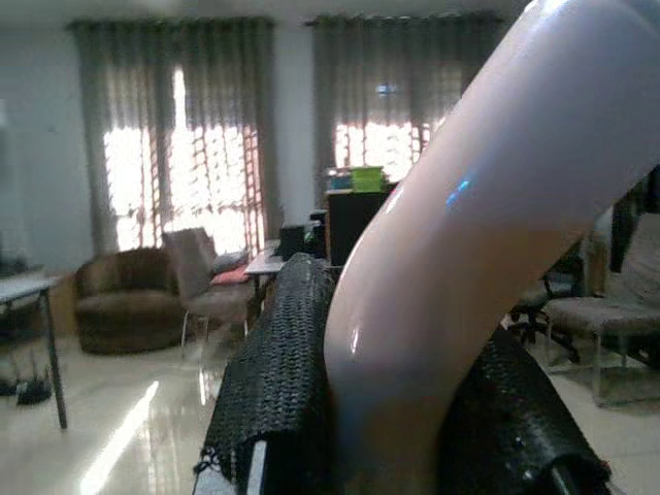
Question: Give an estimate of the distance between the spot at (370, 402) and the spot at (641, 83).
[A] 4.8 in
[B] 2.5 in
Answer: B

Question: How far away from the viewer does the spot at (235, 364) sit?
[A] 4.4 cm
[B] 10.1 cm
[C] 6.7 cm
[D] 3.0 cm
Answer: C

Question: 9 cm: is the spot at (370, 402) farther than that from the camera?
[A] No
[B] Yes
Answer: A

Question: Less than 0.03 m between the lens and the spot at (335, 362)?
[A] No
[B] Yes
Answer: A

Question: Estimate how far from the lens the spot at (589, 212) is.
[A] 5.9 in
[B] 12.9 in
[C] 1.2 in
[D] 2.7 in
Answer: D

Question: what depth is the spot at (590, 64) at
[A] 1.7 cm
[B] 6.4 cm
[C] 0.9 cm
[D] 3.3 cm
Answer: B

